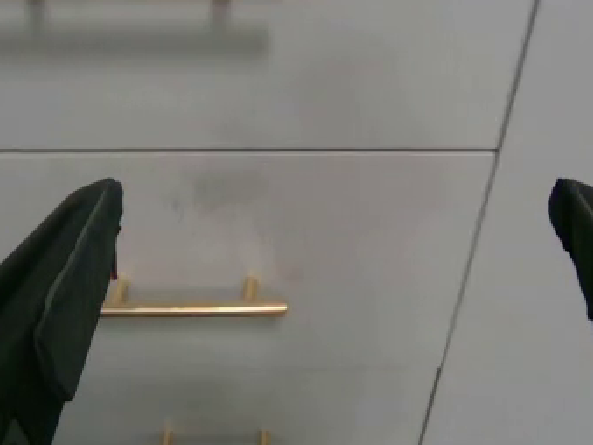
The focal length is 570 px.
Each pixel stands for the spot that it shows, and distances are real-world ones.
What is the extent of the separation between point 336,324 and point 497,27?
0.817 feet

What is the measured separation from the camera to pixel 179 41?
0.282 m

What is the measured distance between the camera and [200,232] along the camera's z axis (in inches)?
14.63

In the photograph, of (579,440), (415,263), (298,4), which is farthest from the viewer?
(579,440)

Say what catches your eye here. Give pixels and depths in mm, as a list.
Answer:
- drawer fronts (263, 86): 301 mm

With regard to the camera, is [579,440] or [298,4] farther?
[579,440]

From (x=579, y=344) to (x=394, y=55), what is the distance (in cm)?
32.1

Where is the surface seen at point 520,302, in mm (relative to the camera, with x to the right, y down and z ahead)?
(169, 60, 434)

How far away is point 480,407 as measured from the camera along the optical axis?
543mm

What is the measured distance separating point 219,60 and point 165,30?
0.030m

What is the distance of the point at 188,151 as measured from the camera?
32.9 cm

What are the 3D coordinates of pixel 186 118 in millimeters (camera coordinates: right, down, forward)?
(-61, -57, 313)

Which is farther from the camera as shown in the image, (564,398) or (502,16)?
(564,398)

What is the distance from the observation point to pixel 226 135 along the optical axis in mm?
322

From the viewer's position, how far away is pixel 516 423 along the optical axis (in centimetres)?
56.8

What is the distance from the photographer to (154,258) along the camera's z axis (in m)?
0.387

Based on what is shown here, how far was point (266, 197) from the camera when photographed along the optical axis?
353 millimetres

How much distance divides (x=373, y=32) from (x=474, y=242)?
173 mm
